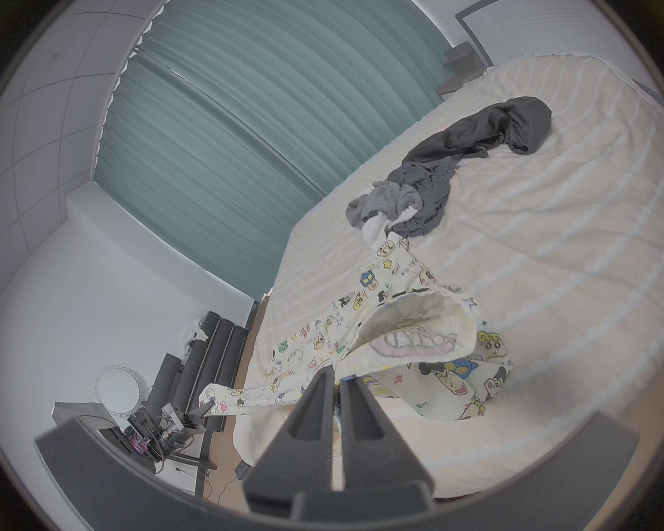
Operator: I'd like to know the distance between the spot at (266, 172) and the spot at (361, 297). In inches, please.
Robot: I'd say 57.8 in.
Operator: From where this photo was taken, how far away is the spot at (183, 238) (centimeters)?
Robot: The camera is 180.7 cm from the spot at (183, 238).
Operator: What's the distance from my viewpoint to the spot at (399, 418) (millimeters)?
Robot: Estimated at 207 mm.
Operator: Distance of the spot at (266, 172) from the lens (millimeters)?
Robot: About 1451 mm from the camera.
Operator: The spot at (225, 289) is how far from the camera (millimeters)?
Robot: The depth is 2205 mm.
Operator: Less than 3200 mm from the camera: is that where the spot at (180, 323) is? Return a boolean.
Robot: true
